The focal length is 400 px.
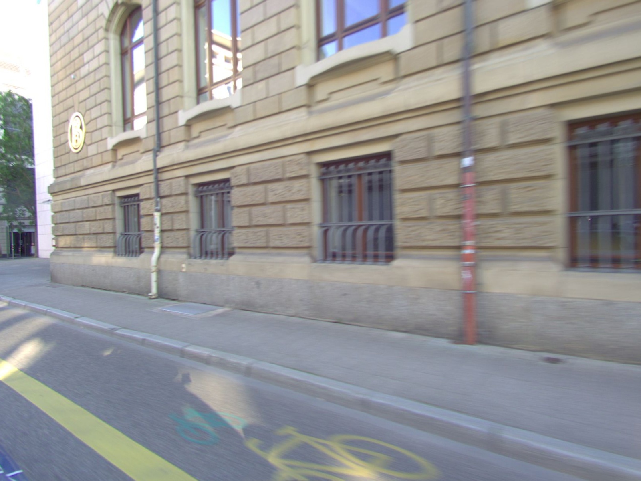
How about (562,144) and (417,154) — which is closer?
(562,144)

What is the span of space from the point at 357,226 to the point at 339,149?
1223mm

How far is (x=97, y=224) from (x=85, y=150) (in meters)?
2.41

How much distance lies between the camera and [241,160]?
7.54m

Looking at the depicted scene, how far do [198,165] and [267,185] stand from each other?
2.09 m

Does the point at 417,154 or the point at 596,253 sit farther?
the point at 417,154

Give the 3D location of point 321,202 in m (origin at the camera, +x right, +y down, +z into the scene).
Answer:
(0.00, -0.63, 6.75)

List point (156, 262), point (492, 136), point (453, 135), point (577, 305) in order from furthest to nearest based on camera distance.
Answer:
point (156, 262) > point (453, 135) > point (492, 136) > point (577, 305)

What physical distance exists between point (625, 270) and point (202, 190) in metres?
7.51

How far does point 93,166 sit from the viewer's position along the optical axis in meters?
11.6

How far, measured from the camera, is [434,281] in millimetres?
5278

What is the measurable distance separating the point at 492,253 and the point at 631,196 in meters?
1.44

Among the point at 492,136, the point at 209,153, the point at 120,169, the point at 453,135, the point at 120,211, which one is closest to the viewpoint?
the point at 492,136

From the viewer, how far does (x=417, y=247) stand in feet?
18.3

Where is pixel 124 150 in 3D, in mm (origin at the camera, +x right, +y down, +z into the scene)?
(-5373, -2398, 10653)

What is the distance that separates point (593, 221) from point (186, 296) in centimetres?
734

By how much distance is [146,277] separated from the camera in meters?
9.65

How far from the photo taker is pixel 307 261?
6.57 m

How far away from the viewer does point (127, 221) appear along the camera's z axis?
1072 cm

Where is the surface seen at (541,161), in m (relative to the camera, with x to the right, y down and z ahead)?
(2.46, -0.86, 4.61)

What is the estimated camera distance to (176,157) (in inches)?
343

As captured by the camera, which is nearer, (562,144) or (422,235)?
(562,144)

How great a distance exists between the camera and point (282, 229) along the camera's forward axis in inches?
275
